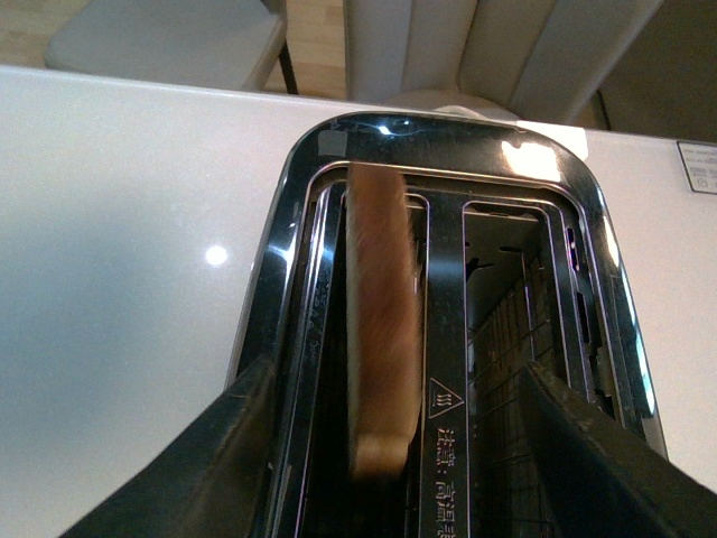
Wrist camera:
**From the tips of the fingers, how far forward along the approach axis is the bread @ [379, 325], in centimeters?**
1.9 centimeters

